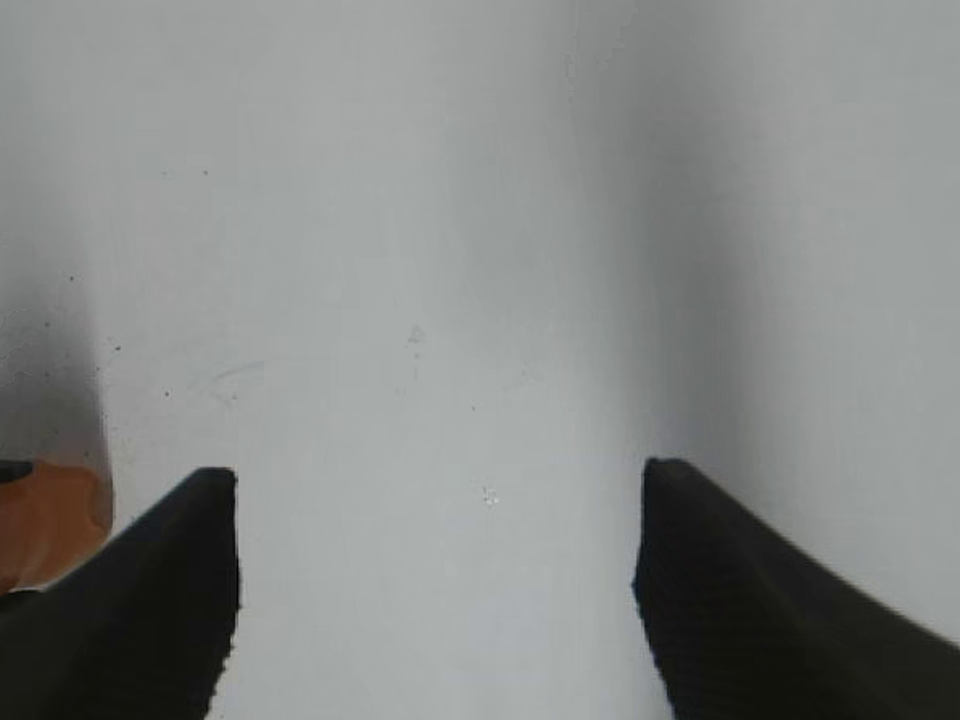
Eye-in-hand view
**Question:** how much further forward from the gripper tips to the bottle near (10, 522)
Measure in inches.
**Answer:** 7.8

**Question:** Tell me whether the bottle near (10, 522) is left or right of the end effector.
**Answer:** left

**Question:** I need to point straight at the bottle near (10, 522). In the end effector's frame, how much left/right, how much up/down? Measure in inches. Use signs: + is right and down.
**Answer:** -7.4, 5.5

